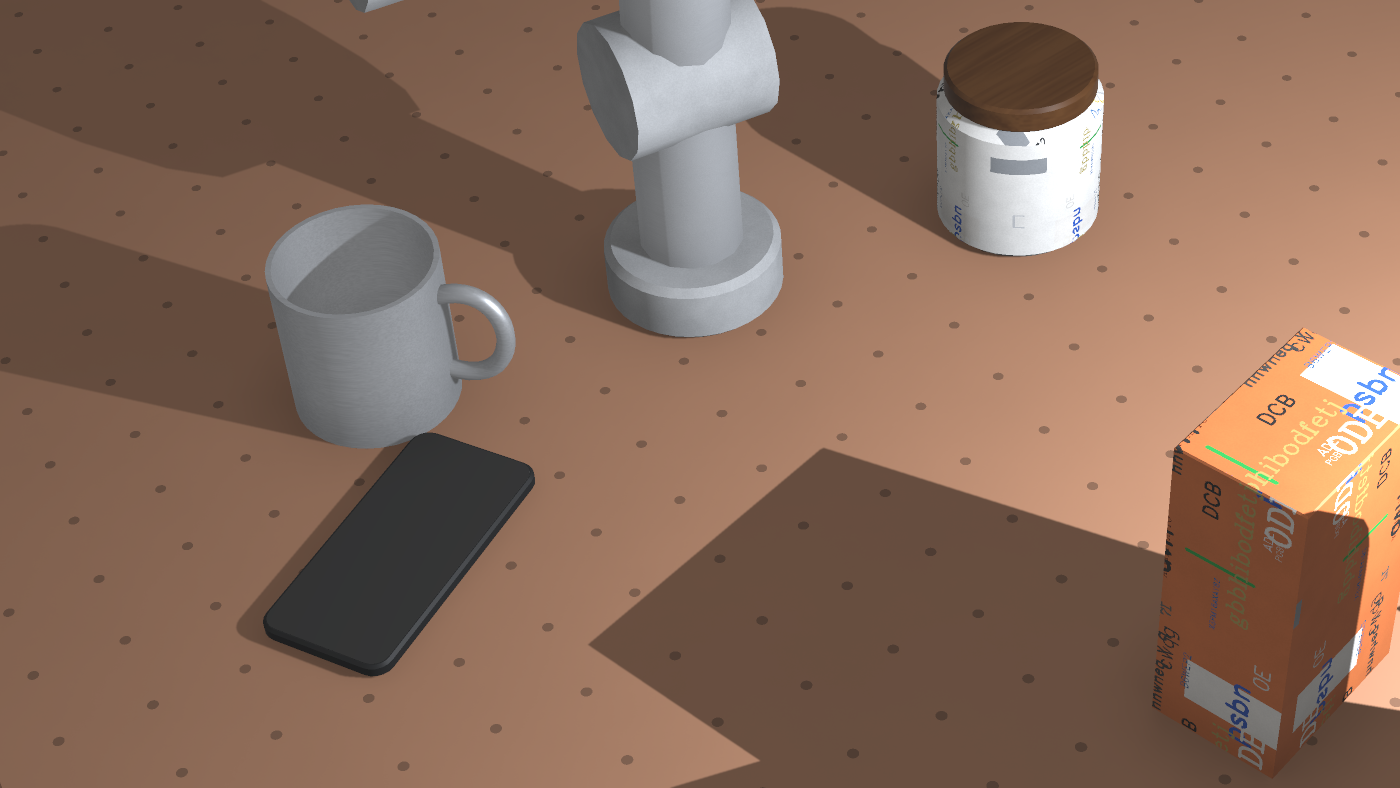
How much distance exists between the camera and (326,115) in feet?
5.147

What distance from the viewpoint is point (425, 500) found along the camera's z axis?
1.313 metres

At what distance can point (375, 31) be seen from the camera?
1.630 metres

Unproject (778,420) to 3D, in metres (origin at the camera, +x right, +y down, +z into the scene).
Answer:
(0.041, 0.014, 1.351)

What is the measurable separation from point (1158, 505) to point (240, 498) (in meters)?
0.465

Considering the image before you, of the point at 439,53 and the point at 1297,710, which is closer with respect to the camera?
the point at 1297,710

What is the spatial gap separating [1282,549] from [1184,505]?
0.158 feet

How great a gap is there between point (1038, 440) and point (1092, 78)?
201mm

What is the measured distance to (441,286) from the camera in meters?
1.324

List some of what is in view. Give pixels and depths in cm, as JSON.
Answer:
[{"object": "jar", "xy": [1019, 139], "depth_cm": 137.3}, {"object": "box", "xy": [1281, 552], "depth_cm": 107.0}]

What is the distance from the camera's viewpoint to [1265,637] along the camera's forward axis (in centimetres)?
110.9

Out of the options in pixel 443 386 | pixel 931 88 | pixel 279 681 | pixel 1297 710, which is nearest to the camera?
pixel 1297 710

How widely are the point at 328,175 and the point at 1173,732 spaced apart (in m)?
0.619

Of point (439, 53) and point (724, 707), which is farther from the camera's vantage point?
point (439, 53)

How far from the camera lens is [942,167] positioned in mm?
1422

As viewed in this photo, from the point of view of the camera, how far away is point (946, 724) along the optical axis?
1.197 meters

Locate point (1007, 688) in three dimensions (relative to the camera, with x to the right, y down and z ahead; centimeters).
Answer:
(14.3, 13.7, 121.0)

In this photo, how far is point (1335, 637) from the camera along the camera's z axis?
114.0 cm
